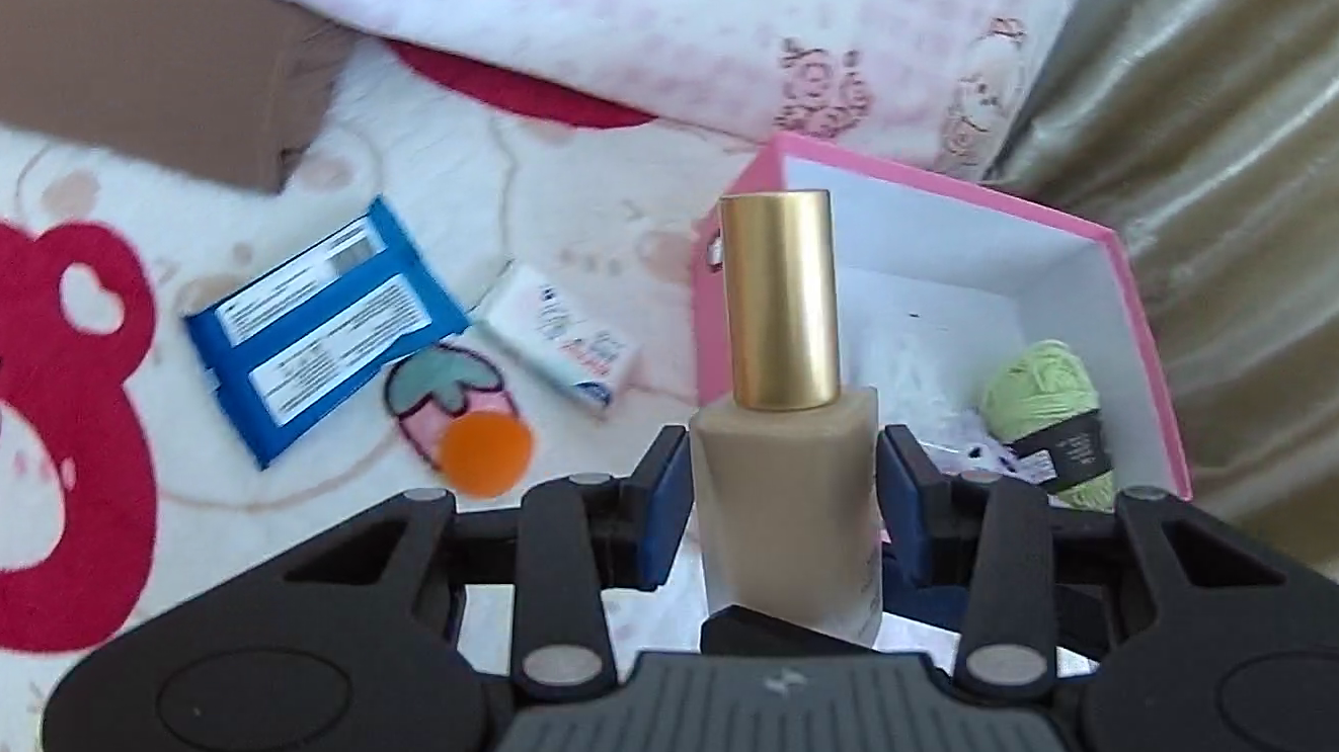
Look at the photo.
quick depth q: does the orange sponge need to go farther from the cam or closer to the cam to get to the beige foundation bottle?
closer
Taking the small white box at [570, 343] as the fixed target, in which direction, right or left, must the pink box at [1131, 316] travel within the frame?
left
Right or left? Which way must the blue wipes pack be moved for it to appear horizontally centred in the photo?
right
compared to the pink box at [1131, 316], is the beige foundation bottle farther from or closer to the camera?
closer
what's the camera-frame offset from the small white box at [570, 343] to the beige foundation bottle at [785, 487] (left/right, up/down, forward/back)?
right: 106 mm, down: 3 mm, back: 236 mm
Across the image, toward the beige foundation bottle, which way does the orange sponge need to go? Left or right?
right
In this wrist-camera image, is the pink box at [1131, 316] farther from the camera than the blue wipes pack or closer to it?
farther
